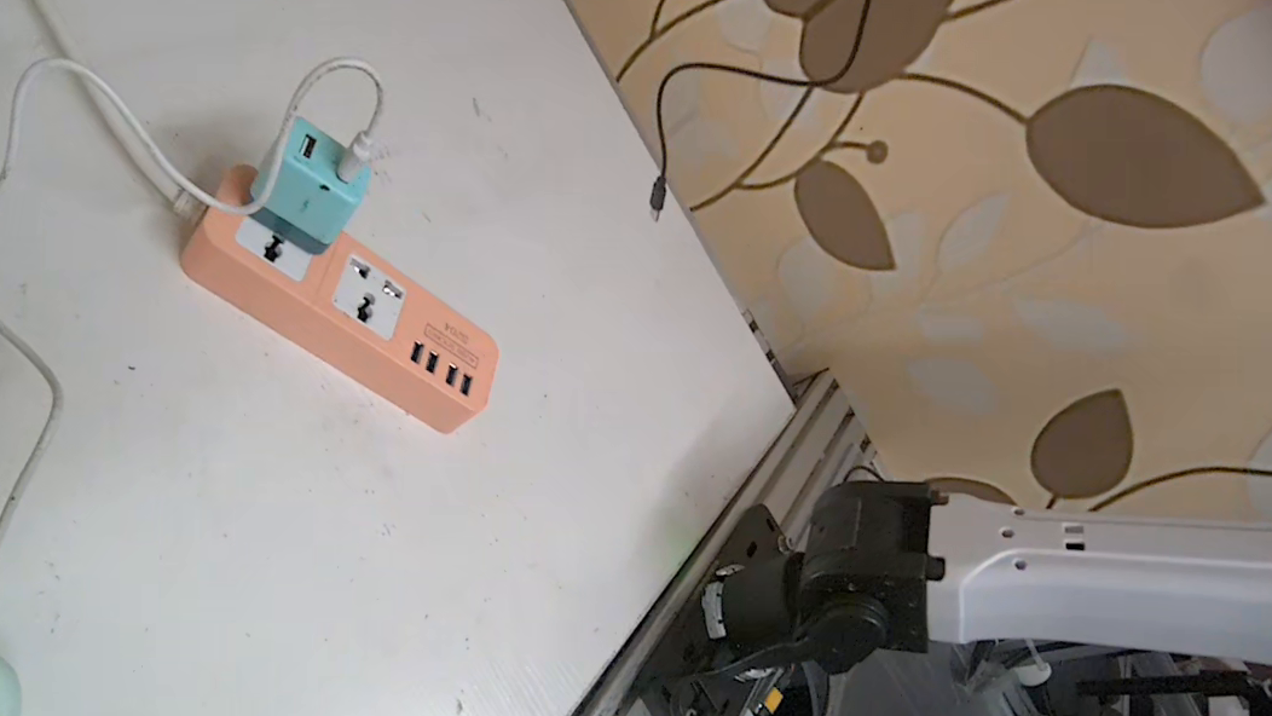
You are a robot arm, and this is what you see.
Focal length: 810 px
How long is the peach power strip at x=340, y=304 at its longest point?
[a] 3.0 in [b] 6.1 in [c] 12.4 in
[b]
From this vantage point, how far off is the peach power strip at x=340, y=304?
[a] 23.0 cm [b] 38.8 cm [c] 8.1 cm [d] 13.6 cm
[b]
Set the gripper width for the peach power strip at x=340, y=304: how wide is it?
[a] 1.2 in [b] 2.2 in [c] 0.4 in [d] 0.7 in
[b]
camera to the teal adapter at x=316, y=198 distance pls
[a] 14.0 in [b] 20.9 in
[a]
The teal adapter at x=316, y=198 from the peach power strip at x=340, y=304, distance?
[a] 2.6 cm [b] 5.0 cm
[b]
